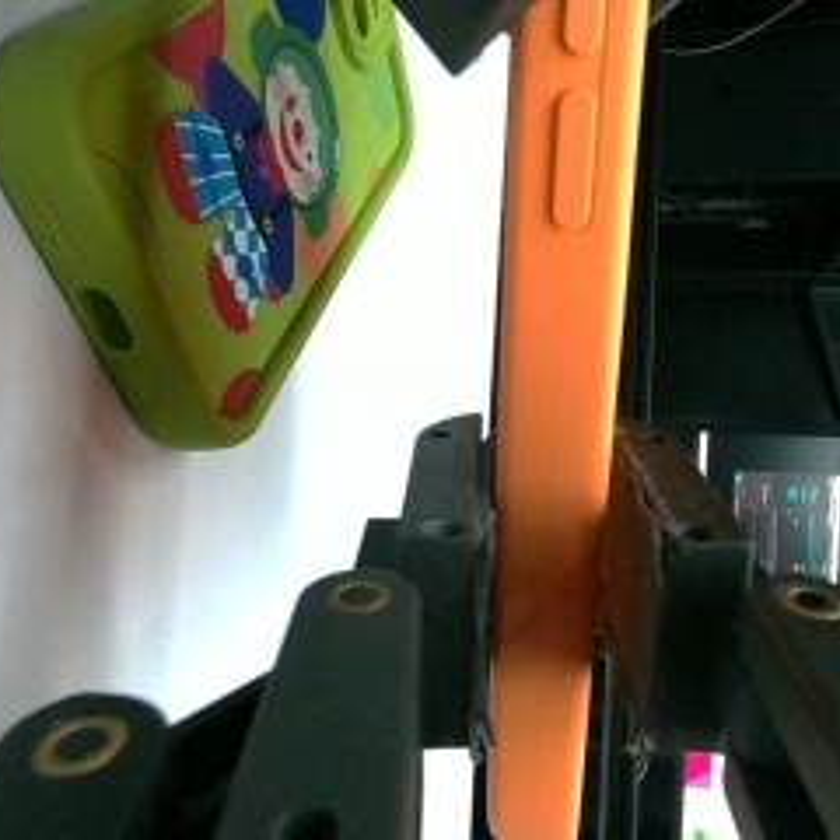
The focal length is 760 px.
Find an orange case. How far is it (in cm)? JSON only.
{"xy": [582, 36], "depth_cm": 7.2}
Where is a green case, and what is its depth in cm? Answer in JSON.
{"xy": [201, 120], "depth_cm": 13.3}
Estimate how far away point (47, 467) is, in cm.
11.6
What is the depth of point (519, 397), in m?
0.081
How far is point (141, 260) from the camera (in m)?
0.116
